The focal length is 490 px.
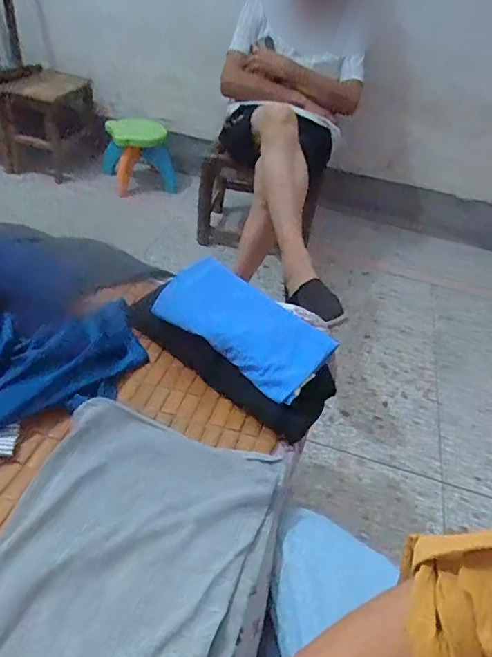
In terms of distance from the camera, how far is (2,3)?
186.1 centimetres

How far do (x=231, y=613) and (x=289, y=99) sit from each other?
60.34 inches

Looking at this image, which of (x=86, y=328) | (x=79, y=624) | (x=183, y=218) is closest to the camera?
(x=79, y=624)

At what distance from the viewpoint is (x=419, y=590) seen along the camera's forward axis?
0.320 metres

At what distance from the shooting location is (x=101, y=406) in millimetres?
580

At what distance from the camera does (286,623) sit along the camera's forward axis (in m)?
0.488

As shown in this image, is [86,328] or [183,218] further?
[183,218]

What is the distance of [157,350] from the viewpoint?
71.1 centimetres

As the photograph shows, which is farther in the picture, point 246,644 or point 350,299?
point 350,299

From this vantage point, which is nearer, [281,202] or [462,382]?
[281,202]

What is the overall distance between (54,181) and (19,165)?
6.23 inches

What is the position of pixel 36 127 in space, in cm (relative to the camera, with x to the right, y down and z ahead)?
(-82.8, -79.5, 195.0)

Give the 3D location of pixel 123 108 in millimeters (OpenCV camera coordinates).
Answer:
(-513, -918, 2061)

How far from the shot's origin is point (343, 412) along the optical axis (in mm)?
1270

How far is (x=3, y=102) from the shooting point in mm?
1931

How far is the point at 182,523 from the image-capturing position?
501 mm

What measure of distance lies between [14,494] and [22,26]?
7.186ft

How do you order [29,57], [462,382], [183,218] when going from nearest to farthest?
[462,382], [183,218], [29,57]

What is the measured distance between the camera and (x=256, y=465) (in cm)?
55.8

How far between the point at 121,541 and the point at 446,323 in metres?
1.388

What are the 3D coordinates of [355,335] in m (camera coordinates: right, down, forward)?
(0.341, 0.023, 1.533)

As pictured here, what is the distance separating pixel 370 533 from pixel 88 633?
75.2 cm

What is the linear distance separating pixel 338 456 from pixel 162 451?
69.8 cm
